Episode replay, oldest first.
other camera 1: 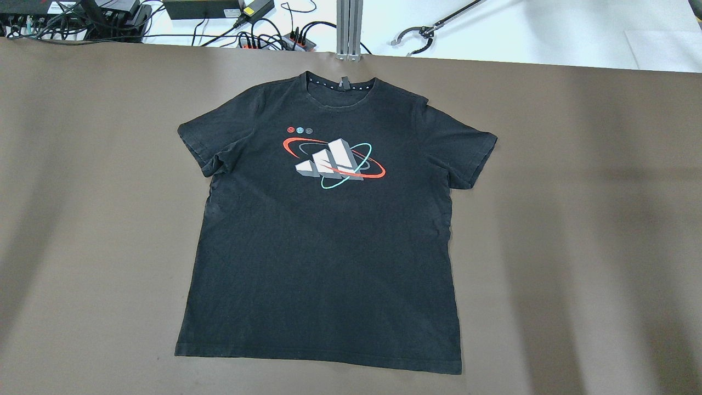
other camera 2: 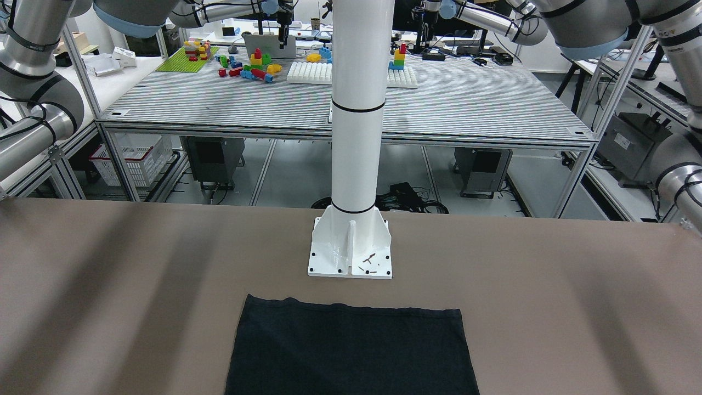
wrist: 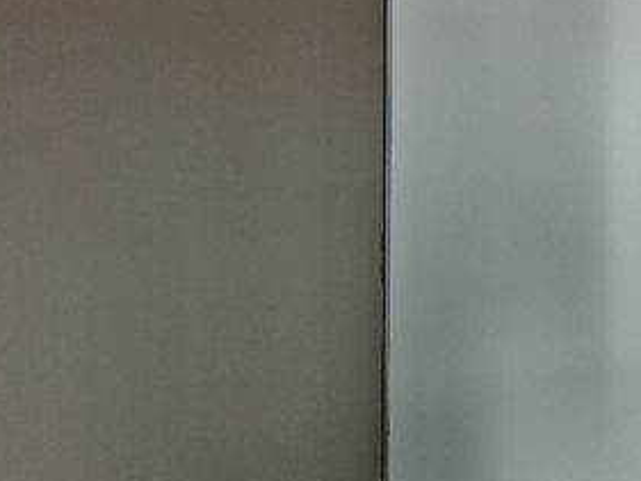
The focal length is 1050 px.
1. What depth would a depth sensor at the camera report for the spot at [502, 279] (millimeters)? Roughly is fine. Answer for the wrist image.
565 millimetres
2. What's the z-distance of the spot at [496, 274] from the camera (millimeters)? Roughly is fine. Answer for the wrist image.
562 millimetres
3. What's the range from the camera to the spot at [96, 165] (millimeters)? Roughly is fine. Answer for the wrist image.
434 millimetres
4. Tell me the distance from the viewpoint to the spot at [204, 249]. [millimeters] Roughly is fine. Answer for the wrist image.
462 millimetres
